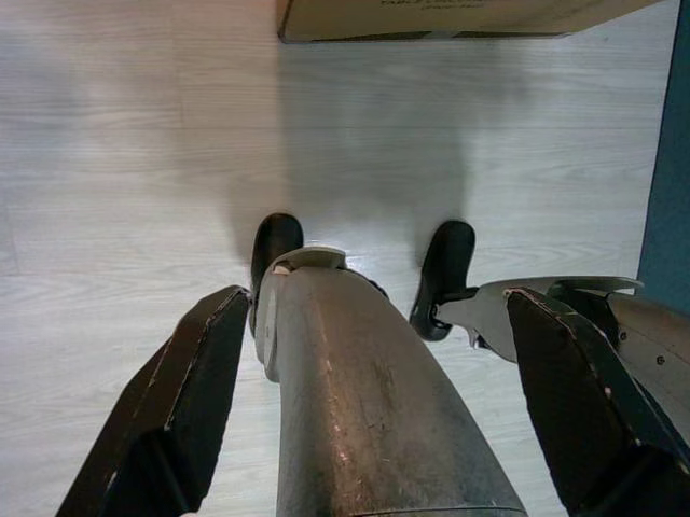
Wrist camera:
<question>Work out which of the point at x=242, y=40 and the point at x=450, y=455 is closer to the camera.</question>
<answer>the point at x=450, y=455</answer>
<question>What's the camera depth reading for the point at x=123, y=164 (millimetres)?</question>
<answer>~543 millimetres</answer>
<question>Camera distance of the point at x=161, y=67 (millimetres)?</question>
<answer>~525 millimetres</answer>
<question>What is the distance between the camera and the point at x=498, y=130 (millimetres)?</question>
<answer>~629 millimetres</answer>
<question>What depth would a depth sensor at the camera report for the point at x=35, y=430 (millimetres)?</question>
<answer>~603 millimetres</answer>
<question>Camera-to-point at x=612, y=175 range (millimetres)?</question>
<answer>~685 millimetres</answer>
